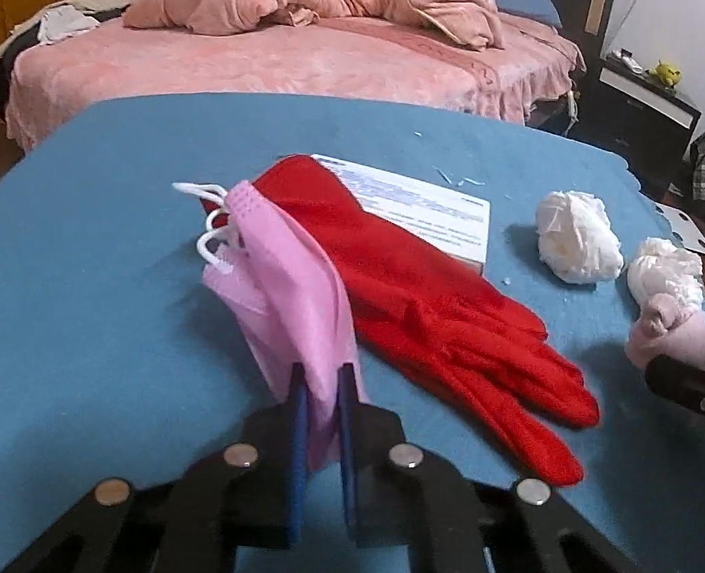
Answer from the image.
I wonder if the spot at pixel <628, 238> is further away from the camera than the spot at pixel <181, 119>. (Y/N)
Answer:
N
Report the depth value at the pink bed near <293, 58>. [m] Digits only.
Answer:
0.636
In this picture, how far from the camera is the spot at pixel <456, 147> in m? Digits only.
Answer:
0.326
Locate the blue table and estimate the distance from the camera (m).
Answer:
<51, 320>, 0.164m
